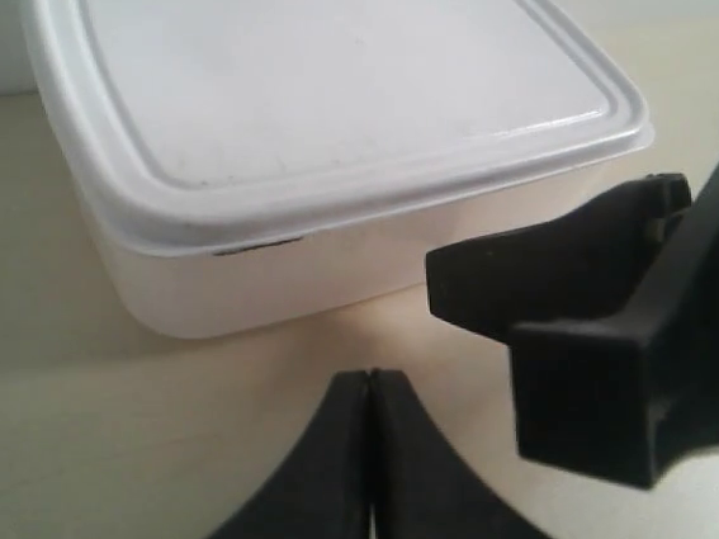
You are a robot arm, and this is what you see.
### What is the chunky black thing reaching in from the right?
part of a gripper

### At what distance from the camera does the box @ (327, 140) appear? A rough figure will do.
7 in

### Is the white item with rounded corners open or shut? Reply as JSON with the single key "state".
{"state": "shut"}

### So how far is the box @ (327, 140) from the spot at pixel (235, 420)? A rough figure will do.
3 in

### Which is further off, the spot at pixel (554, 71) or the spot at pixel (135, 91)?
the spot at pixel (554, 71)

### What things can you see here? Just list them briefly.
white lidded container, black gripper parts, pale surface

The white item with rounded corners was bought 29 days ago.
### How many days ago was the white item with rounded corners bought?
It was bought 29 days ago.

